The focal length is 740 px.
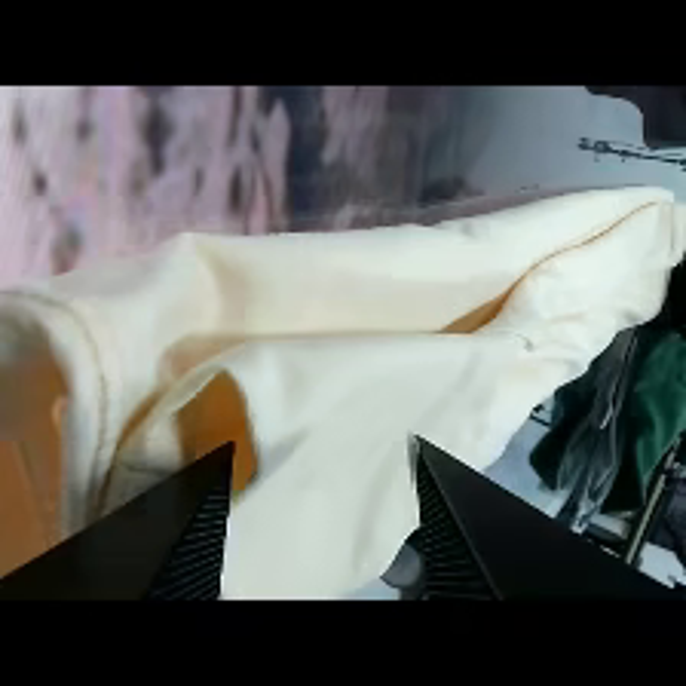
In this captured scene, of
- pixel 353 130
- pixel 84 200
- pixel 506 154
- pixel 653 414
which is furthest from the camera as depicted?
pixel 653 414

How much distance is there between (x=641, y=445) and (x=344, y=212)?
72.7 centimetres

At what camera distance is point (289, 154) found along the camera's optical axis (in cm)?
25.8

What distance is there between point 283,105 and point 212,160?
34 mm

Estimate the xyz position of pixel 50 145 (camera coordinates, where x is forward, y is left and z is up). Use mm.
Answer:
(185, 68, 53)

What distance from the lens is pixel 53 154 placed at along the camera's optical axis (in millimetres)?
187

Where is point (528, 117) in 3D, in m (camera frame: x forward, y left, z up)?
(0.409, -0.116, 0.132)

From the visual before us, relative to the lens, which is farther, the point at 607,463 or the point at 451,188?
the point at 607,463

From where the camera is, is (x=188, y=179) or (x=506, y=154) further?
(x=506, y=154)

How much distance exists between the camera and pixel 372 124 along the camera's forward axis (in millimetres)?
287

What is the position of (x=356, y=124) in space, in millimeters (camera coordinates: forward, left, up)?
(280, -14, 88)

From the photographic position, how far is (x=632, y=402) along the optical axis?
86.6 centimetres

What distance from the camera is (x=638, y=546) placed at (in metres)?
3.40

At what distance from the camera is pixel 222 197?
24.1 centimetres

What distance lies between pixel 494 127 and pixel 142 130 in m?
0.23

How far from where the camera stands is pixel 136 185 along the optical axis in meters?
0.21

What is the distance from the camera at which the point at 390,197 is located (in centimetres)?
31.8

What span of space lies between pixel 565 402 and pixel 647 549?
305.7cm

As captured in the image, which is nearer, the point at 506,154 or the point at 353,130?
the point at 353,130

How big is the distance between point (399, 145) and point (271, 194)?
0.256 ft

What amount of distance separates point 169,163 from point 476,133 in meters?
0.20

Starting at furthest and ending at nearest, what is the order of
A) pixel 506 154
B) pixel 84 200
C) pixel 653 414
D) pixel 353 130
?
pixel 653 414, pixel 506 154, pixel 353 130, pixel 84 200

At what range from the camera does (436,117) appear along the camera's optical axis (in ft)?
1.07
